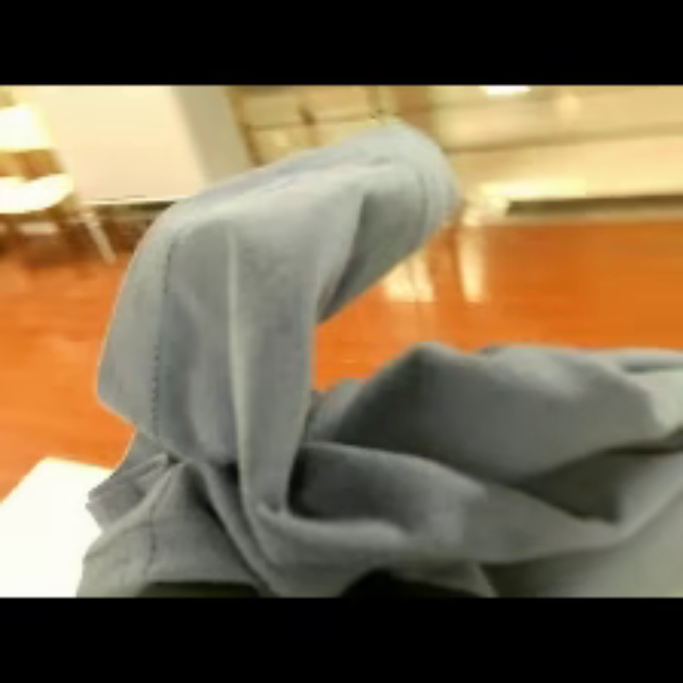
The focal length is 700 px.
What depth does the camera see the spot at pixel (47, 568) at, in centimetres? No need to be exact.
88 centimetres
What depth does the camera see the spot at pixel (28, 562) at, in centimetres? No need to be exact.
89 centimetres
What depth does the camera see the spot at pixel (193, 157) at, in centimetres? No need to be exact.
224 centimetres
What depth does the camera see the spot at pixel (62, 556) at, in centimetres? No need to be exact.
89 centimetres
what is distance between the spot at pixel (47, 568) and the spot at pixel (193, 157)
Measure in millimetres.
1659 millimetres
